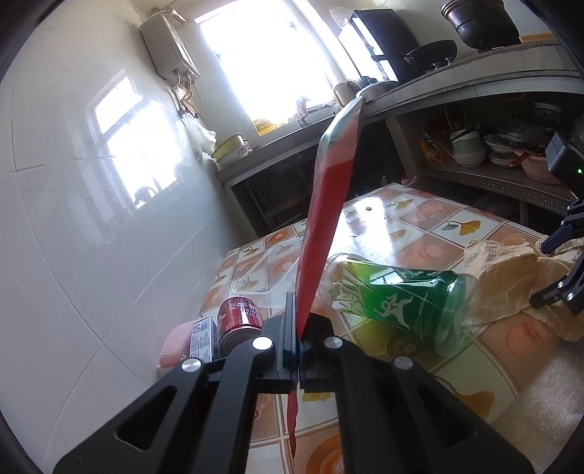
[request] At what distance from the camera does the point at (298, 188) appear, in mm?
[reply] Around 1591 mm
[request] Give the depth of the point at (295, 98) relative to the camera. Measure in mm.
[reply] Around 1472 mm
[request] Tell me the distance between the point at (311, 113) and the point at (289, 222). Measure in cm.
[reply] Around 87.2 cm
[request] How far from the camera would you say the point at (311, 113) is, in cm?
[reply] Around 147.5 cm
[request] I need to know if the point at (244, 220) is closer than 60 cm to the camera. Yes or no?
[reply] No
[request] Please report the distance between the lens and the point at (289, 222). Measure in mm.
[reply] Around 1743 mm
